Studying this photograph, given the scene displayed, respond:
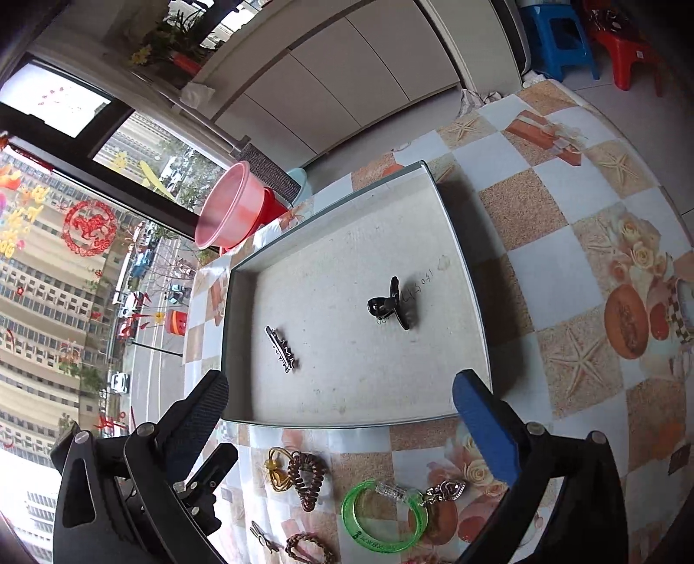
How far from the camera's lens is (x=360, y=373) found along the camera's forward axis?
0.737 feet

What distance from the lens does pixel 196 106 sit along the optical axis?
2.839 ft

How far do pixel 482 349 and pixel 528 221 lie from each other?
4.42 inches

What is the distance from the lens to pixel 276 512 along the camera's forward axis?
0.744ft

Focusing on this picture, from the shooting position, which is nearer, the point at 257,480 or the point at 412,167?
the point at 412,167

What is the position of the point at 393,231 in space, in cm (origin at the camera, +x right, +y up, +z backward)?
(5.2, 6.3, -25.1)

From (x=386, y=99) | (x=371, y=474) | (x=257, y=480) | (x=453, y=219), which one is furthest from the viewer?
(x=386, y=99)

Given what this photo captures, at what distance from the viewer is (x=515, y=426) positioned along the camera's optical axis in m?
0.064

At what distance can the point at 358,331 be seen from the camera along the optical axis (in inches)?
9.39

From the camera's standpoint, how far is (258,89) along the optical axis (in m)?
0.900

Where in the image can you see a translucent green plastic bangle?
(382, 516)

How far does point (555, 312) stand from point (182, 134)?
1519mm

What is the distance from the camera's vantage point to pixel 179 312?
949 mm

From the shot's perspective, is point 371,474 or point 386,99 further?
point 386,99

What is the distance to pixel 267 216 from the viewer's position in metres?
0.958

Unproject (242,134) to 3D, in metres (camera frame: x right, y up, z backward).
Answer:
(-0.497, 0.826, -1.114)

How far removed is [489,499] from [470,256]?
0.192 meters

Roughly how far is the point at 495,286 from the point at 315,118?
128.9 cm
